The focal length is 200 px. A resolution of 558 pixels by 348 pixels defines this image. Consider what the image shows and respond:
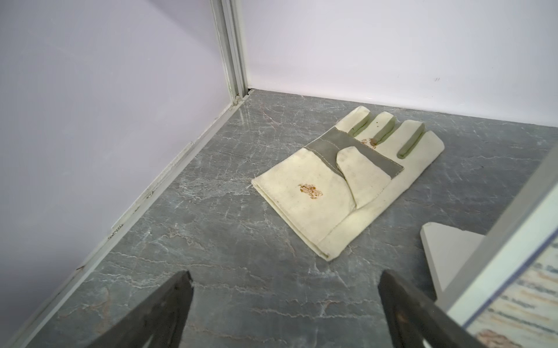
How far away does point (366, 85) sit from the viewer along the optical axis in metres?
0.397

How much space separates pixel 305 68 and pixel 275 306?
405 millimetres

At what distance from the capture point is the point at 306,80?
430 mm

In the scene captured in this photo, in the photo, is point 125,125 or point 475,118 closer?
point 125,125

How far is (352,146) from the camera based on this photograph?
11.26 inches

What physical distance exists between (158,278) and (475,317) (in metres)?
0.242

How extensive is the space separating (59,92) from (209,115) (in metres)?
0.228

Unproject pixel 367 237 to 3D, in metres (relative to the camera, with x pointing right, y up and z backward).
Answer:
(0.090, -0.065, -0.204)

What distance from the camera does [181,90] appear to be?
0.337m

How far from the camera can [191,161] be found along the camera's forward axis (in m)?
0.293

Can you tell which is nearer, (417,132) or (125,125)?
(125,125)

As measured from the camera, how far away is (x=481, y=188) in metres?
0.240

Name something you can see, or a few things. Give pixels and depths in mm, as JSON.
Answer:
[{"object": "pale work glove", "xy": [331, 181], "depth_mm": 249}]

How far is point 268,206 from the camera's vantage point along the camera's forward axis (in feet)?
0.774

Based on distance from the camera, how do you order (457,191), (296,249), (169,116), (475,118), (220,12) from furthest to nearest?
(220,12) → (475,118) → (169,116) → (457,191) → (296,249)

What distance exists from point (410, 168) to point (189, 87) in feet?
1.229

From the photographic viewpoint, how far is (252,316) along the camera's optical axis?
16.2 centimetres

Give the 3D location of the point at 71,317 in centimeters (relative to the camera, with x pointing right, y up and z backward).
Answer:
(-17.9, -11.7, -16.7)
